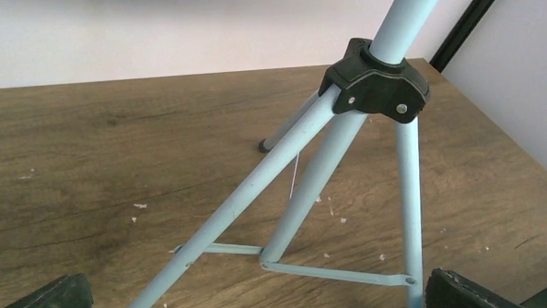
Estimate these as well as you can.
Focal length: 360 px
**Question:** Suppose the stand leg seen at (406, 132) was the goal and the gripper had been traveling to the right as the camera sees it. Has it stopped short or overshot?
**Answer:** stopped short

**Question:** If a tool sweeps the pale blue tripod leg seen at (319, 113) leftward in the camera image, does the pale blue tripod leg seen at (319, 113) get closer to the stand leg seen at (406, 132)?
**Answer:** no

